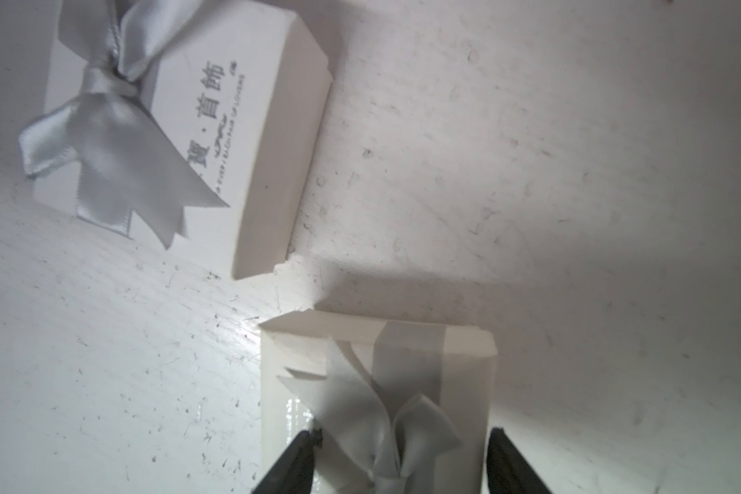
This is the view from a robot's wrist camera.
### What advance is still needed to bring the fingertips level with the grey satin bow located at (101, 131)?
3.0 cm

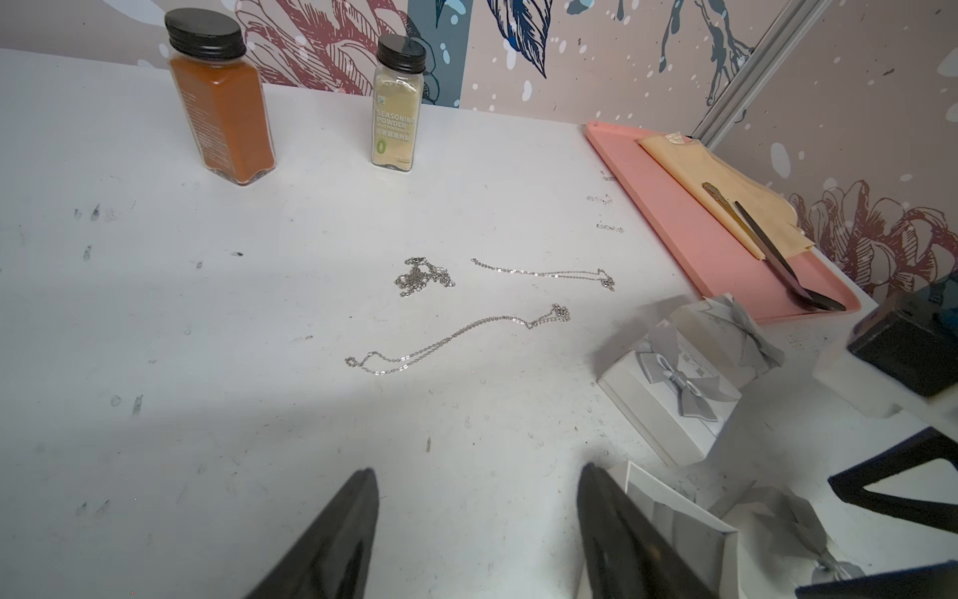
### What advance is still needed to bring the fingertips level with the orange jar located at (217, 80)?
20.8 cm

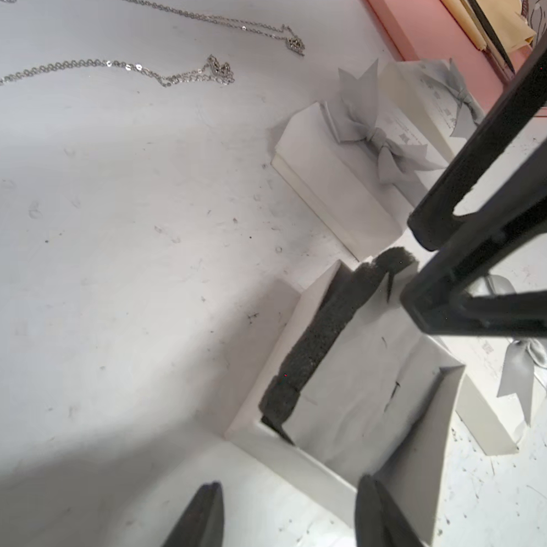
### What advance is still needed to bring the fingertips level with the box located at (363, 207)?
11.7 cm

